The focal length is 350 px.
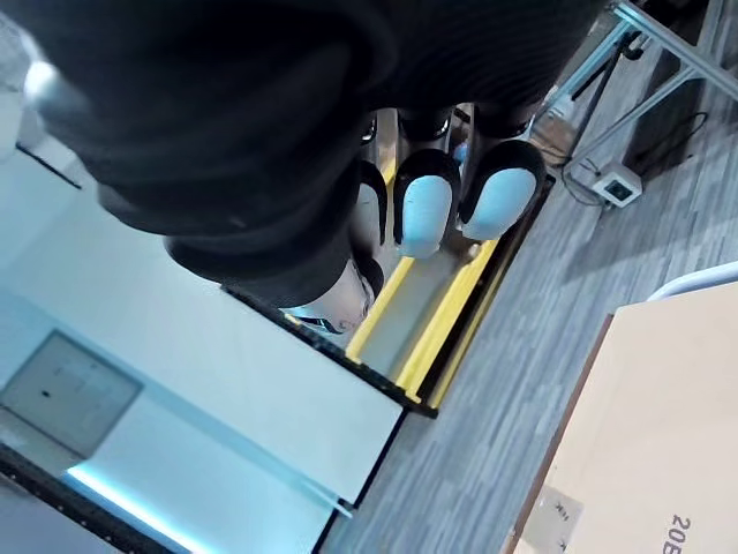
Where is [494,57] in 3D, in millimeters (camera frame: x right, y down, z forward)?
(24, -41, 62)

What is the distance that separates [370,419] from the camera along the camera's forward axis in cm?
223.6

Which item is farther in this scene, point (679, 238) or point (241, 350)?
point (241, 350)

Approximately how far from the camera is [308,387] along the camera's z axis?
7.283ft

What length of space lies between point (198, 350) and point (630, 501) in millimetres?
2288

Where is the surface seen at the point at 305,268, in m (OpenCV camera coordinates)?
(-0.013, -0.005, 0.082)

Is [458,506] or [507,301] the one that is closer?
[458,506]

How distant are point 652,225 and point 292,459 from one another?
2107 mm

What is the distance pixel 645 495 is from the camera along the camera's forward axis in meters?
0.20

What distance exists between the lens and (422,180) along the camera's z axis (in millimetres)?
110

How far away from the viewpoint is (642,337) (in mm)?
272

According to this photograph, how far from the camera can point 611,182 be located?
54.70 inches

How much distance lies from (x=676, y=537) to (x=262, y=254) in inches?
9.74

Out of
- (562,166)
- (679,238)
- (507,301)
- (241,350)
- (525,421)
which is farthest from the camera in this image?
(241,350)

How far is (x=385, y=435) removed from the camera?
2242 millimetres

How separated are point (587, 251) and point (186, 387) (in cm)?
223.8

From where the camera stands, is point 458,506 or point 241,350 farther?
point 241,350

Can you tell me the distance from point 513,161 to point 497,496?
1324 mm

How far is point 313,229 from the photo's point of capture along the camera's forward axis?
0.239 ft

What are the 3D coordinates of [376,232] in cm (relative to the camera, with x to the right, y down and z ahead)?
(0.6, -2.0, 12.0)

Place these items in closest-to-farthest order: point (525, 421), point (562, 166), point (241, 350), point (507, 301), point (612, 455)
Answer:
1. point (612, 455)
2. point (525, 421)
3. point (562, 166)
4. point (507, 301)
5. point (241, 350)

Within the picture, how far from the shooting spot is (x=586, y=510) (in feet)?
0.75

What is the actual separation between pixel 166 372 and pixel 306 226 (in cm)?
240.6
